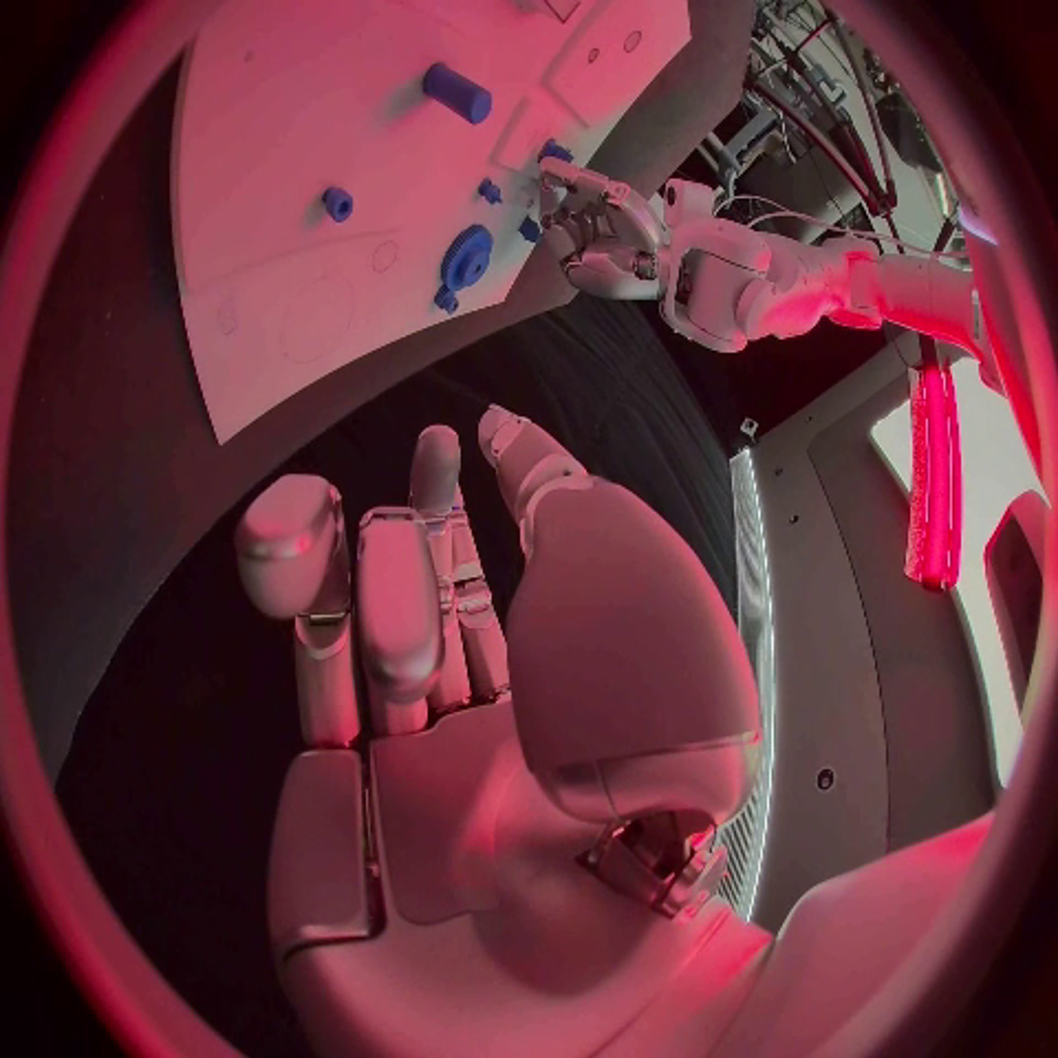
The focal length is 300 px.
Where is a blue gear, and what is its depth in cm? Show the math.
Pixel: (468, 258)
Edge pixels: (450, 287), (484, 230)
Apparent size = sqrt((484 - 450)^2 + (287 - 230)^2) = 66 px
Physical size ≈ 5.5 cm
Distance = focal length * physical size / apparent size = 300 * 5.5 / 66 = 25.0 cm
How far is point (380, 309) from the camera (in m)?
0.214
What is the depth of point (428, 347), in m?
0.351
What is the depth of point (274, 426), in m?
0.205
